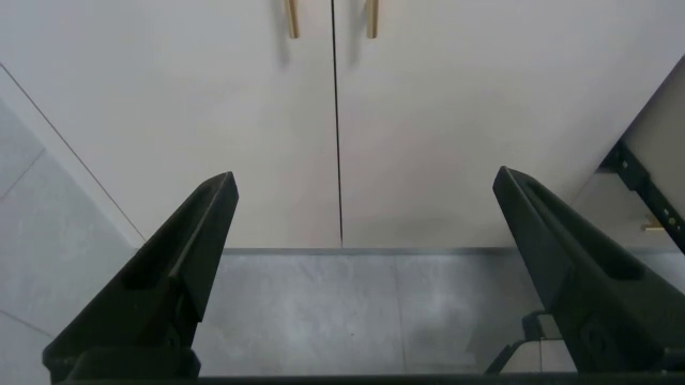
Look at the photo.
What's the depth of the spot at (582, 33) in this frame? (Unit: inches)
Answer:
About 14.7 in.
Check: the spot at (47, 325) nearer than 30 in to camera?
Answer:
Yes.
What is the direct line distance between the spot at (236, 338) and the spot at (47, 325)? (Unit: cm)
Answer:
About 32.1 cm.
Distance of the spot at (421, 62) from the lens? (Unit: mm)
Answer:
About 397 mm.
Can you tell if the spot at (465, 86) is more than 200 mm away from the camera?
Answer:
Yes.
